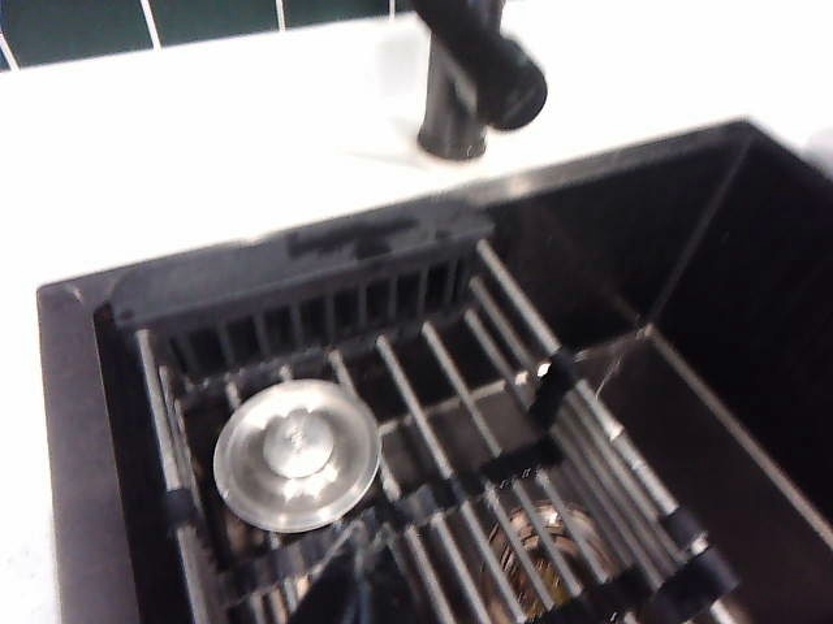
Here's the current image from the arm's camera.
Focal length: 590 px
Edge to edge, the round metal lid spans 8 cm.
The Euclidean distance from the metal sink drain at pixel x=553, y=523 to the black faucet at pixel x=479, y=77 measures 24 cm.
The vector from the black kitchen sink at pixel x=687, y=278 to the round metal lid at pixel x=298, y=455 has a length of 38 cm.
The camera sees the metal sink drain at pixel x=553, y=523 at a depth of 32 cm.
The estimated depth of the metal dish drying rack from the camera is 33 cm.
